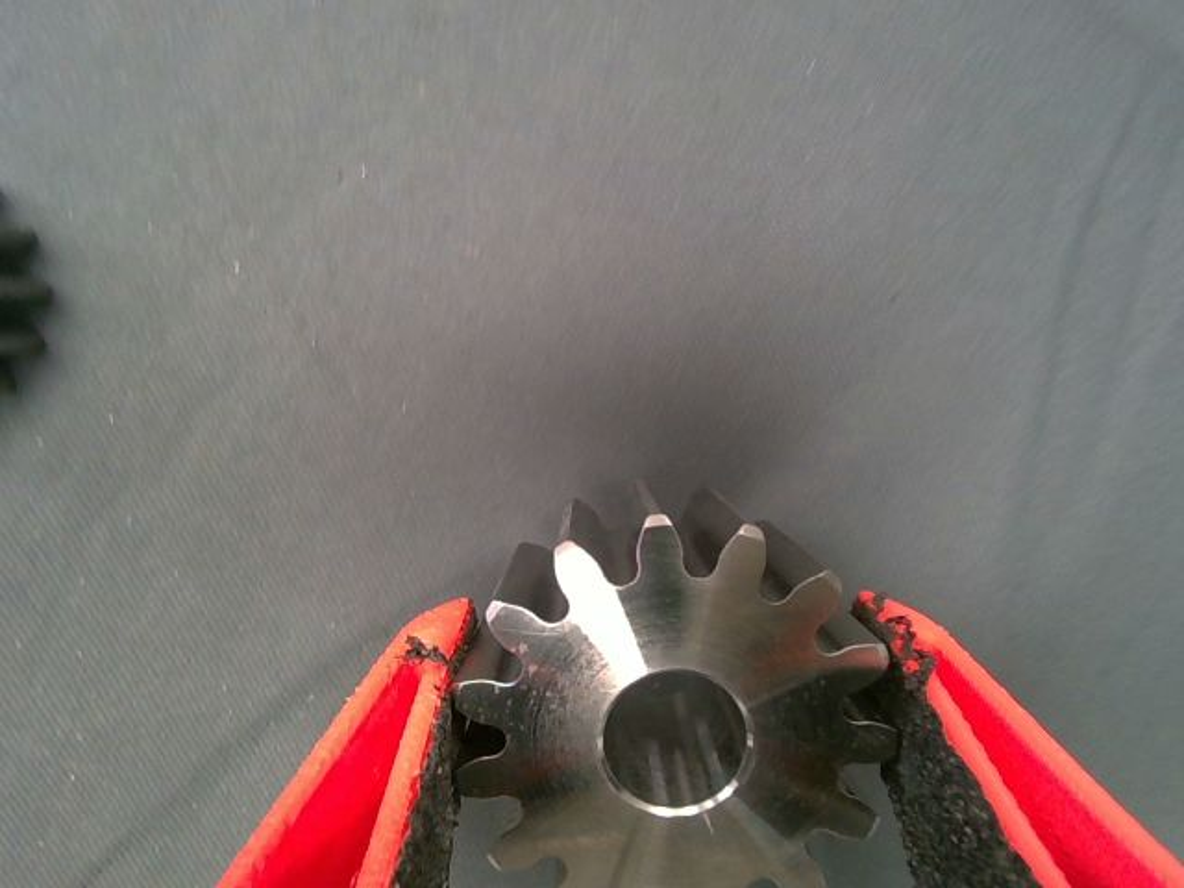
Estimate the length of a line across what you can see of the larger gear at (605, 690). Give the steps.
Physical size ~ 4.3 cm
Edge pixels: (457, 690), (857, 690)
Apparent size = 857 - 457 = 400 px
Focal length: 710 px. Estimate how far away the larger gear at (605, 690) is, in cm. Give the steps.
Distance from the camera = focal length * physical size / apparent size = 710 * 4.3 / 400 = 7.6 cm
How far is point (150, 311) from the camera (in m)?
0.116
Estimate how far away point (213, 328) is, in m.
0.118
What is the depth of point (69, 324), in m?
0.114
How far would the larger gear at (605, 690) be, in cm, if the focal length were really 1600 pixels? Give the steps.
Distance from the camera = focal length * physical size / apparent size = 1600 * 4.3 / 400 = 17.2 cm
